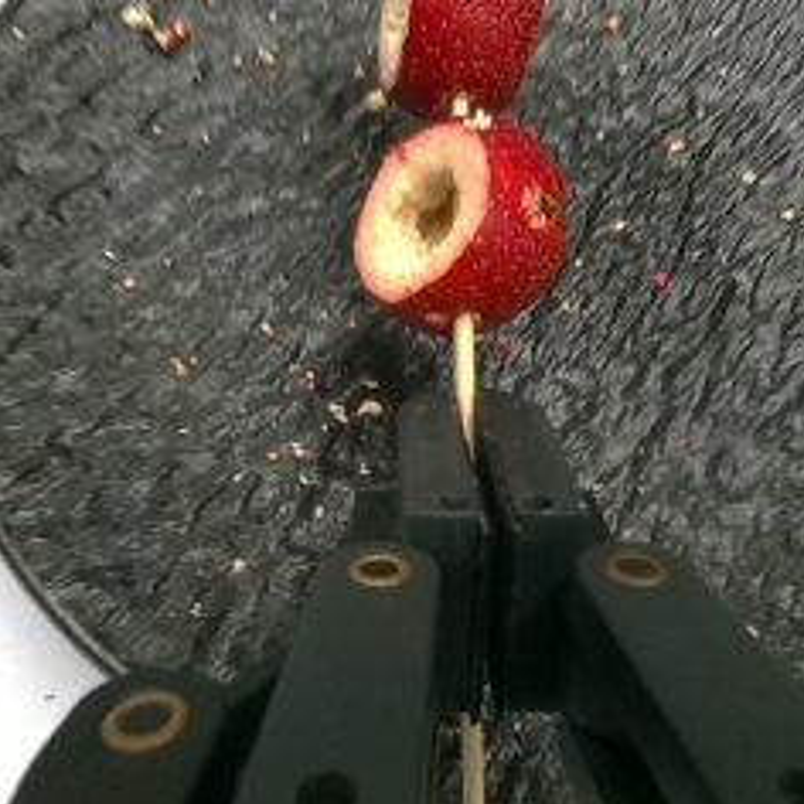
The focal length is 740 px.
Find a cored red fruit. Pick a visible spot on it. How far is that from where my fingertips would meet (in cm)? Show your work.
Where the fingertips would meet: at (452, 458), depth ≈ 11.4 cm
Cored red fruit: at (492, 270), depth ≈ 8.8 cm
Ahead = object depth - fingertip depth = 8.8 - 11.4 = -2.6 cm
Right of the fingertips ≈ 0.3 cm
Down from the fingertips ≈ -2.4 cm
Distance = sqrt(ahead^2 + right^2 + down^2) = sqrt((-2.6)^2 + 0.3^2 + (-2.4)^2) = 3.6 cm
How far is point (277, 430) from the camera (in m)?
0.128
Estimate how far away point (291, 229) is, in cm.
14.4
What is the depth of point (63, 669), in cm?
12.1
